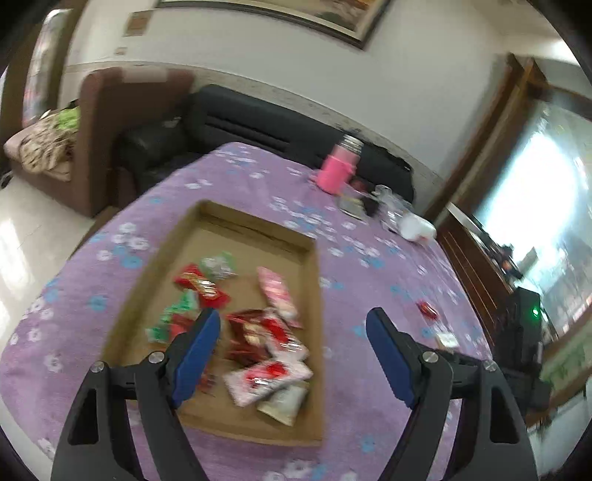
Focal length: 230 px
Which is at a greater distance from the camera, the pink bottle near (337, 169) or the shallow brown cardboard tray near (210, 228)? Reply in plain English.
Of the two, the pink bottle near (337, 169) and the shallow brown cardboard tray near (210, 228), the farther is the pink bottle.

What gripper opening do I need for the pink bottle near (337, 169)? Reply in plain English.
From the image, the width of the pink bottle near (337, 169) is estimated at 3.7 inches.

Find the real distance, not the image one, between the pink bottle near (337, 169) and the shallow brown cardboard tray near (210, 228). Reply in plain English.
The direct distance between the pink bottle near (337, 169) and the shallow brown cardboard tray near (210, 228) works out to 17.3 inches.

